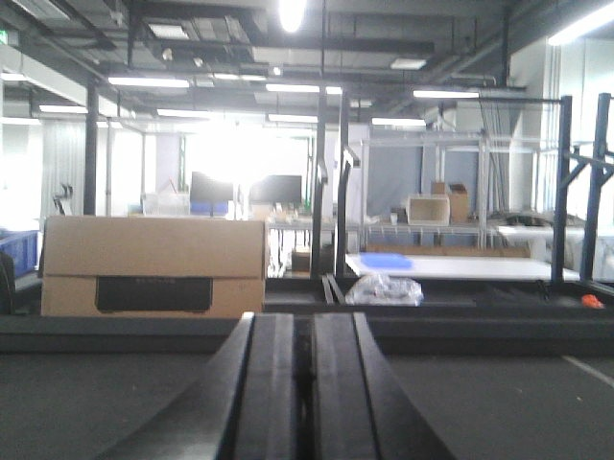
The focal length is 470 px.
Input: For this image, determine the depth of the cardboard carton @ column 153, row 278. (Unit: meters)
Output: 1.090 meters
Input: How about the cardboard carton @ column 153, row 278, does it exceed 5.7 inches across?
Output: yes
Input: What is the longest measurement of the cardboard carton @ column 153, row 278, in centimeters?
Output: 47.9 centimeters
